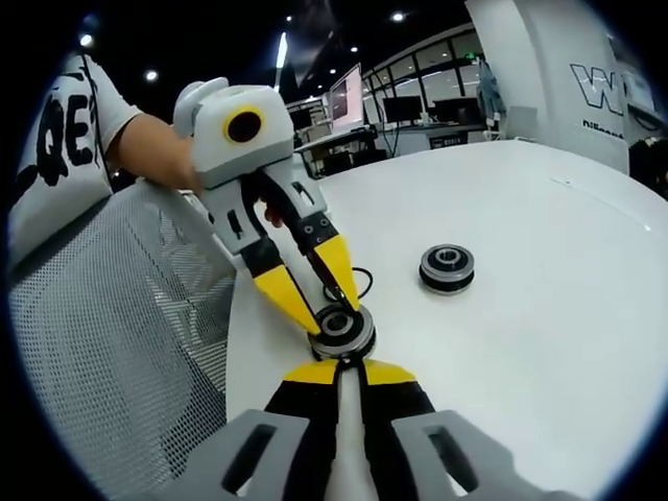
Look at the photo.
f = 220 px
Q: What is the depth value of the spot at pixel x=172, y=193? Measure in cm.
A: 24 cm
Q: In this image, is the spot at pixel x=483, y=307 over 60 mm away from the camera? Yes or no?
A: Yes
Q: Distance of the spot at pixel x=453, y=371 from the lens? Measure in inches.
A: 4 in
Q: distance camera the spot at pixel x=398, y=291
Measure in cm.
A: 17 cm
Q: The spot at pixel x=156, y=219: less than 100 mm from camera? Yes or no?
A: No
